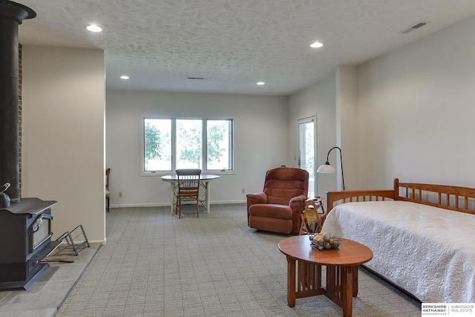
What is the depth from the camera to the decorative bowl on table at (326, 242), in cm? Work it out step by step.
Edge pixels: (310, 242), (340, 240)
Real span across the view ~ 24.0 cm
Span in the image = sqrt((340 - 310)**2 + (242 - 240)**2) = 30 px
Focal length ~ 300 px
Depth = focal length * real span / span in the image = 300 * 24.0 / 30 = 240.0 cm
